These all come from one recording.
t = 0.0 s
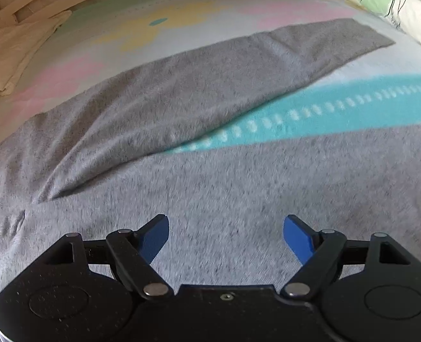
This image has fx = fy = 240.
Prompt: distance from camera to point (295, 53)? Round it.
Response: 32 centimetres

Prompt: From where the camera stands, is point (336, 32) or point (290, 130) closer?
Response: point (290, 130)

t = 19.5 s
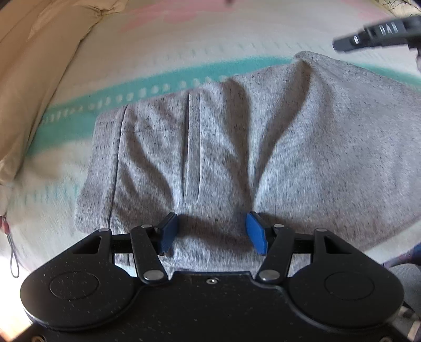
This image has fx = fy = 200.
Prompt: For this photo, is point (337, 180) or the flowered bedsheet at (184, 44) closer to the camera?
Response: point (337, 180)

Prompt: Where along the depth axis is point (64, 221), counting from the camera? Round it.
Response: 18 centimetres

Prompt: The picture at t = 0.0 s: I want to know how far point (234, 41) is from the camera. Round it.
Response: 37 centimetres

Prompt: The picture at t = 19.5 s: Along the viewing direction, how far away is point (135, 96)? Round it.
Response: 23 centimetres

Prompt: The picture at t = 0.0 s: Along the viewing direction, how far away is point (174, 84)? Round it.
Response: 31 centimetres

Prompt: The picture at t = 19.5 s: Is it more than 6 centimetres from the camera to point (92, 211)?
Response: yes

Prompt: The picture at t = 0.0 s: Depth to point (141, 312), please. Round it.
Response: 5 centimetres

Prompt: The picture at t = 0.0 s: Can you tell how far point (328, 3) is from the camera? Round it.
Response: 49 centimetres

